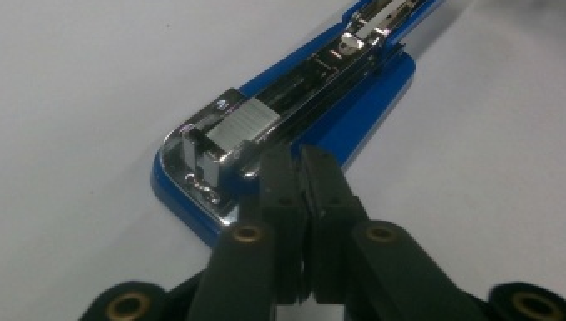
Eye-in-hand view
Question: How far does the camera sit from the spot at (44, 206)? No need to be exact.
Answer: 12 cm.

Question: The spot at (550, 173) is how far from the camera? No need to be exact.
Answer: 17 cm.

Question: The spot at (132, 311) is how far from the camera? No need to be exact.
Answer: 6 cm.

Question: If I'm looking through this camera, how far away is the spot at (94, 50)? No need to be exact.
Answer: 17 cm.

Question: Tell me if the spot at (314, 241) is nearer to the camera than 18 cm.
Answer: Yes.

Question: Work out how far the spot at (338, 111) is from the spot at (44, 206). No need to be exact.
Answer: 12 cm.

